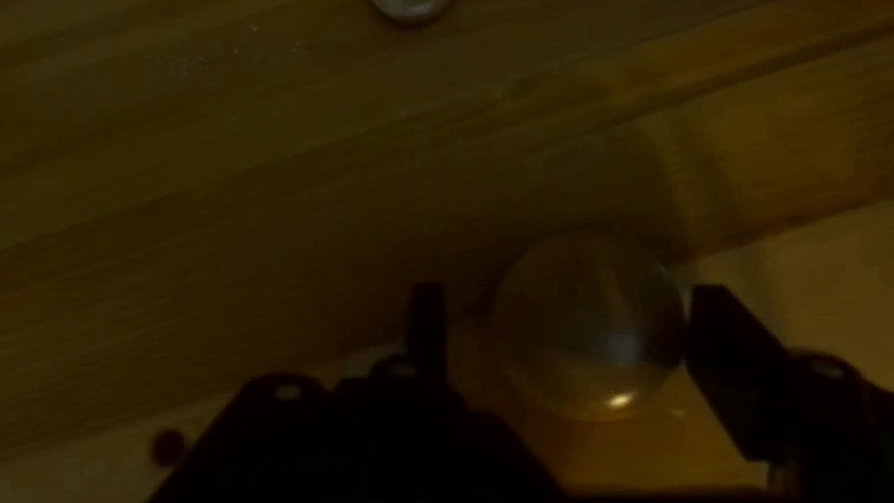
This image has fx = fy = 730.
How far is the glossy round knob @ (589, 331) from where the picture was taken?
0.177 m
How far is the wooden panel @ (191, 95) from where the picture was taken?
0.377 m
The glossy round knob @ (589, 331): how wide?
0.046 m
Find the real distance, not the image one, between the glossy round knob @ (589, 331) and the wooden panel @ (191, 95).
0.274 m
